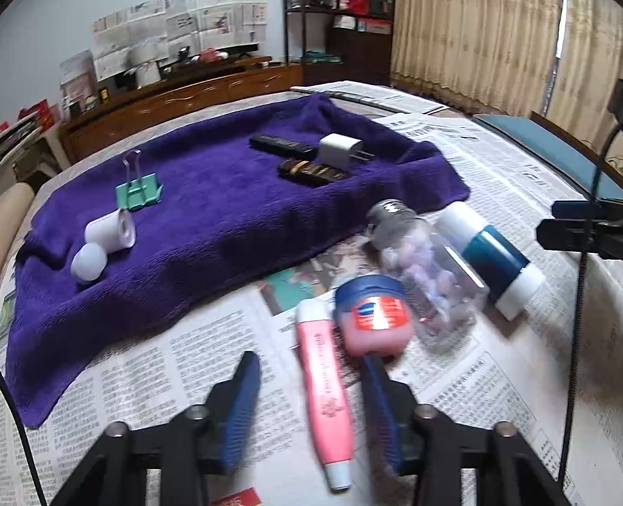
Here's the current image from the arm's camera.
Question: distance the point at (339, 316) and the point at (538, 247)
Measure in centimeters. Round it. Number only.
Answer: 20

Question: distance the point at (253, 222) and the point at (273, 439)
Measure in centimeters. Round it. Number only.
Answer: 10

Question: distance the point at (412, 310) and the point at (510, 167)
Measure in centimeters. Round it. Number only.
Answer: 31

Question: What distance is the point at (404, 172) from the camera at? Measure in centimeters. Round it. Number only.
Answer: 18

